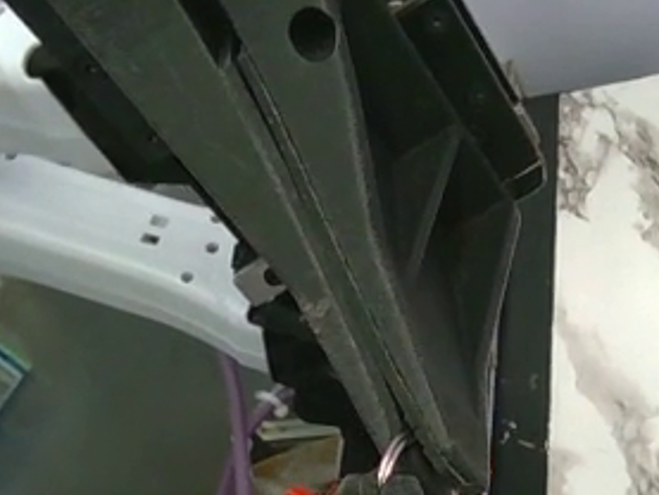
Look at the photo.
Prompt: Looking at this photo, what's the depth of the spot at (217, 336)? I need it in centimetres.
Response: 44.9cm

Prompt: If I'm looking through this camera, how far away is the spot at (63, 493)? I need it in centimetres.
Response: 62.3cm

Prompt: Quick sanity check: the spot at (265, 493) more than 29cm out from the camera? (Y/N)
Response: Y

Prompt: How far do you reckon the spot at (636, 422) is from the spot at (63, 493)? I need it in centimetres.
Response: 37.6cm

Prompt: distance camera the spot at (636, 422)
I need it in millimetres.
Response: 478mm

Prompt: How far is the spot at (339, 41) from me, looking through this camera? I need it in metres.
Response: 0.165m

